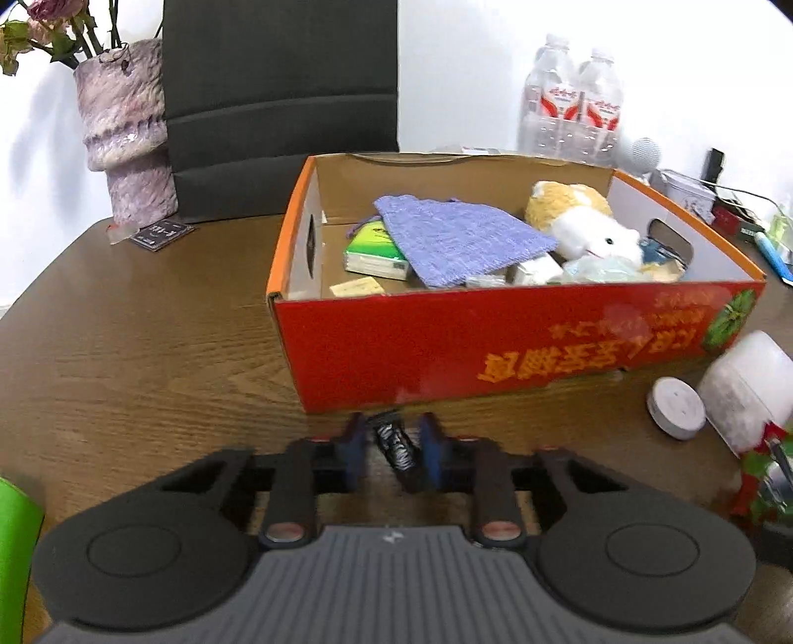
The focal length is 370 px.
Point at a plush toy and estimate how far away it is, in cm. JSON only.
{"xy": [586, 223], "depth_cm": 25.2}
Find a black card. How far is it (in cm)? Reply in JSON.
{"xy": [161, 231], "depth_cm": 34.7}
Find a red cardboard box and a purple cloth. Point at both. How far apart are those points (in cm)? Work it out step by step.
Red cardboard box: pixel (446, 341), depth ≈ 14.9 cm
Purple cloth: pixel (461, 237), depth ≈ 25.0 cm
Difference in the image plane ≈ 7.5 cm
Depth difference = 25.0 - 14.9 = 10.1 cm
Distance = √(difference in the image plane² + depth difference²) = √(7.5² + 10.1²) = 12.6 cm
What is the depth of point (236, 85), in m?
0.281
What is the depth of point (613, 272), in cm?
18.9
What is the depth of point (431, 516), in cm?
13.7
